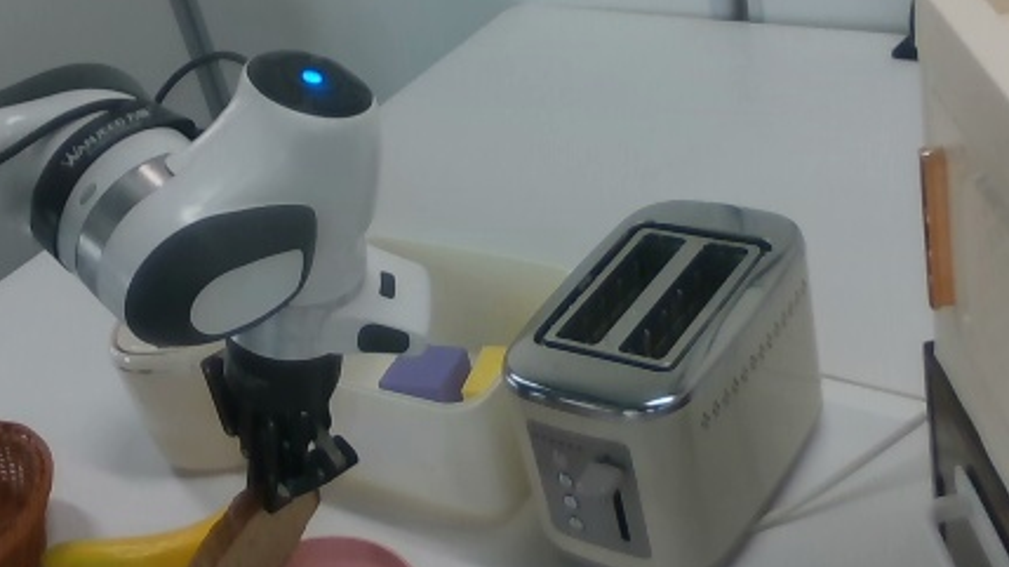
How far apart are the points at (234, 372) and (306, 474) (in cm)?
8.9
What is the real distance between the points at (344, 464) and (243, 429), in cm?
8.1
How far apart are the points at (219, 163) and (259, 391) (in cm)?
19.7
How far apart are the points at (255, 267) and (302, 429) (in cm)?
20.1
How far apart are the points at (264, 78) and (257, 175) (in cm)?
5.3
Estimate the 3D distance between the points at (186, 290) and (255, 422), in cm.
24.5
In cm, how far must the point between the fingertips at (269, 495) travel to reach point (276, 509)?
1.8
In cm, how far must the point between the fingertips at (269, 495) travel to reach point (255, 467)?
3.4
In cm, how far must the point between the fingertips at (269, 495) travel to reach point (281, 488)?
3.7
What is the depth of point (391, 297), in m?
0.861
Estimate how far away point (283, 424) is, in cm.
92.1
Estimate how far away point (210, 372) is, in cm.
96.5
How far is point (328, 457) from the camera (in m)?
0.914
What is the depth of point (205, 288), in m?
0.723
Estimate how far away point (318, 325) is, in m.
0.836
